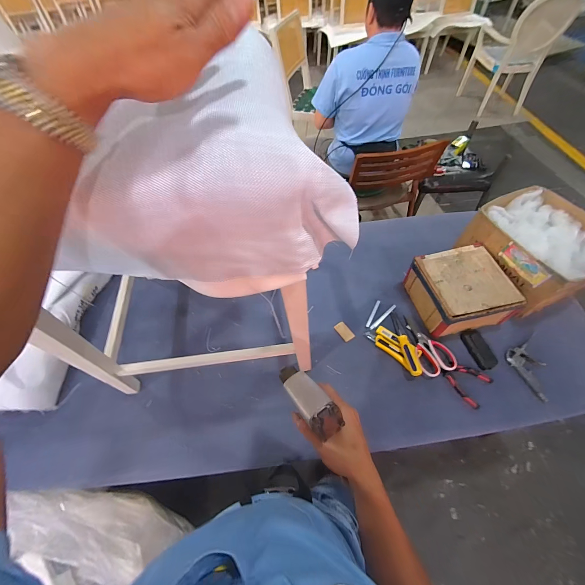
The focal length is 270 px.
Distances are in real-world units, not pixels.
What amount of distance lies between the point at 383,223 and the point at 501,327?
0.504 meters

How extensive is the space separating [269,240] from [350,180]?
3.983 ft

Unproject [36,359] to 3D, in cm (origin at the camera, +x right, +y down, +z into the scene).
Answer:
(-68.9, 18.0, 72.4)

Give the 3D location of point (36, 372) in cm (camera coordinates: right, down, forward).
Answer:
(-69.1, 21.7, 72.6)

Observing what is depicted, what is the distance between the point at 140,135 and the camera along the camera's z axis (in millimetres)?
242

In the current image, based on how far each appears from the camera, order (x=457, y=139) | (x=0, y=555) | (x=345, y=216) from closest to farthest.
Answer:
(x=0, y=555)
(x=345, y=216)
(x=457, y=139)

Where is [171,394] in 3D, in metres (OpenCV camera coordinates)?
(-0.336, 0.283, 0.748)

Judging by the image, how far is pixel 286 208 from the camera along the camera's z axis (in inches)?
10.89

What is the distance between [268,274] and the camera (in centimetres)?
33.5

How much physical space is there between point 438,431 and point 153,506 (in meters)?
0.968

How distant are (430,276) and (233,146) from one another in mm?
689

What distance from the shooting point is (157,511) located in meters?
0.936

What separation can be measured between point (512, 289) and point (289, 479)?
73.3 cm

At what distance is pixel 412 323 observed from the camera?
32.31 inches

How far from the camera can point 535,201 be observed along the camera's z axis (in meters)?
0.850

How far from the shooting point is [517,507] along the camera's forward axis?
113.9cm

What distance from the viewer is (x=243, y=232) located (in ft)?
0.926

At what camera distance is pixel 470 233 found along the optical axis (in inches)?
33.76

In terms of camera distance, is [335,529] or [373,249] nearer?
[335,529]

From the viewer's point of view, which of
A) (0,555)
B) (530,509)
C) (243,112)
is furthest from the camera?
(530,509)

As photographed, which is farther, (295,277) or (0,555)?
(295,277)

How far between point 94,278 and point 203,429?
64.1 cm
